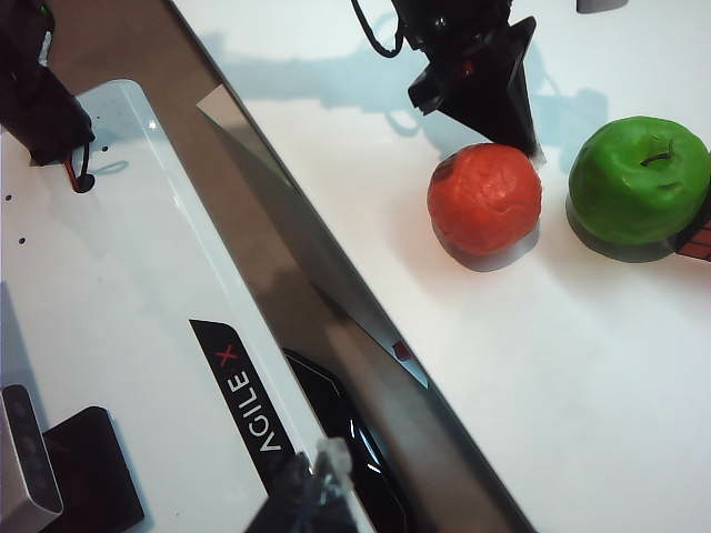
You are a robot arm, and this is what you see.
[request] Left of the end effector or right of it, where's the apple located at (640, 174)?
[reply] Confirmed: right.
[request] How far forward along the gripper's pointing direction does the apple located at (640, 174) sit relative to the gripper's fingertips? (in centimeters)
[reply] 22.3cm along the approach axis.
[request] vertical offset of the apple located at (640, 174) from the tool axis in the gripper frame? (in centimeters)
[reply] The gripper should go 2.9cm down.
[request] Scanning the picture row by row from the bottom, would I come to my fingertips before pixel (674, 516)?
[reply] No.
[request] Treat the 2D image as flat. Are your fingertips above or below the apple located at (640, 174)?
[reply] The fingertips appear below the apple located at (640, 174) in the 2D image.
